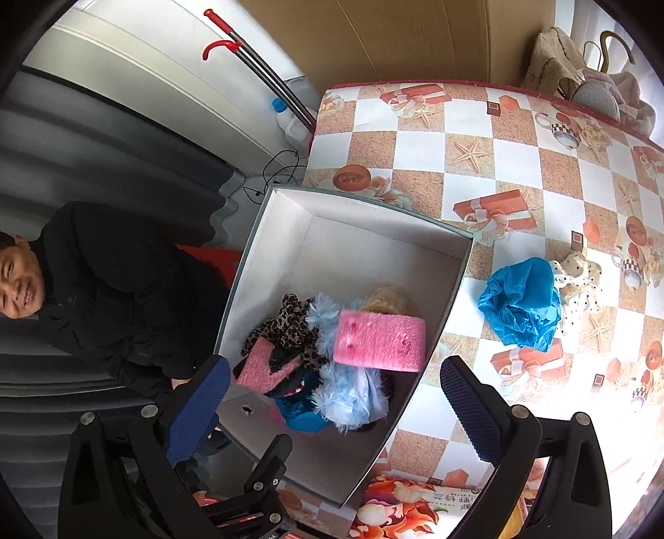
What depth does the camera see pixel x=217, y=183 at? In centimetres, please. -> about 105.0 centimetres
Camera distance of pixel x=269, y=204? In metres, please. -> about 0.256 metres
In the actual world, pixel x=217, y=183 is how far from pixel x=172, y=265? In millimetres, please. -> about 678 millimetres
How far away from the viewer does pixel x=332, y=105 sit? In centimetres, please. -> about 33.6 centimetres
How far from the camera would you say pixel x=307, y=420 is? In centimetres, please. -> about 25.1 centimetres
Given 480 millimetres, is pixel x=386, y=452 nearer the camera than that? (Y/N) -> Y
